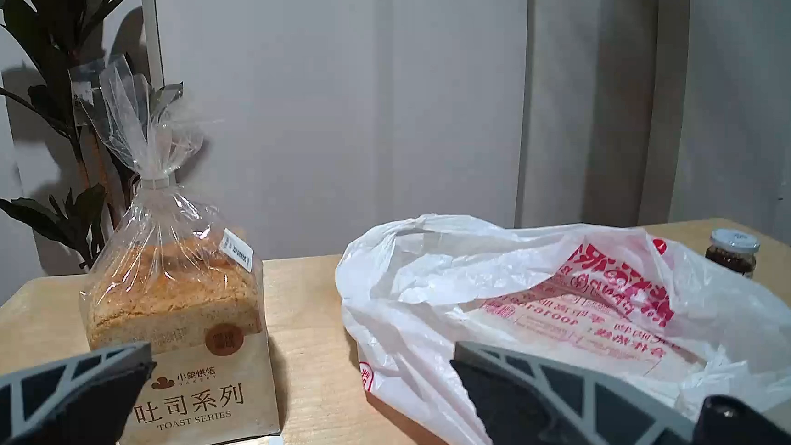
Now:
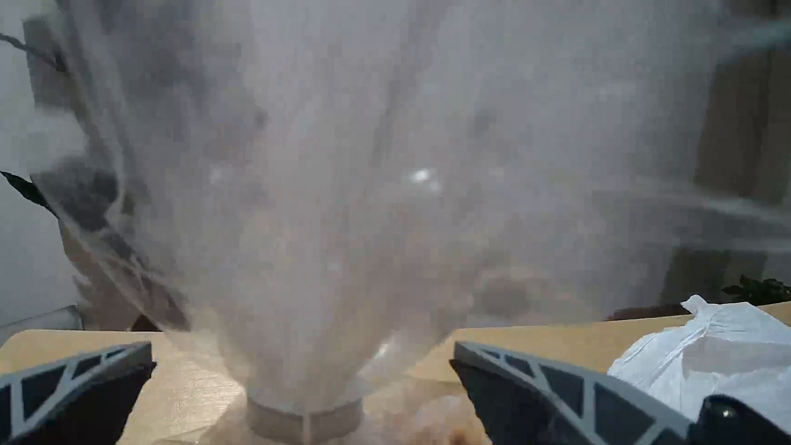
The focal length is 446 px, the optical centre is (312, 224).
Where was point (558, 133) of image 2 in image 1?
[453, 134]
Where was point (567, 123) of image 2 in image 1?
[460, 125]
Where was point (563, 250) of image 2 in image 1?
hidden
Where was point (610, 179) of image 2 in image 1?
[505, 169]
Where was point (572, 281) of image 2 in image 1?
hidden
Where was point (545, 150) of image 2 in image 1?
[444, 149]
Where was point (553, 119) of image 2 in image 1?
[448, 123]
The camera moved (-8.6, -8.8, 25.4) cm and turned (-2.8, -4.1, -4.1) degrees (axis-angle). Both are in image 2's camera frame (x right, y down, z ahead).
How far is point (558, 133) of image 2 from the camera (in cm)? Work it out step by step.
Match in image 1: (453, 134)
Lens distortion: too large to triangulate
Estimated depth ≈ 127.4 cm
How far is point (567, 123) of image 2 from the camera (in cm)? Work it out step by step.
Match in image 1: (460, 125)
Lens distortion: too large to triangulate
Estimated depth ≈ 126.3 cm
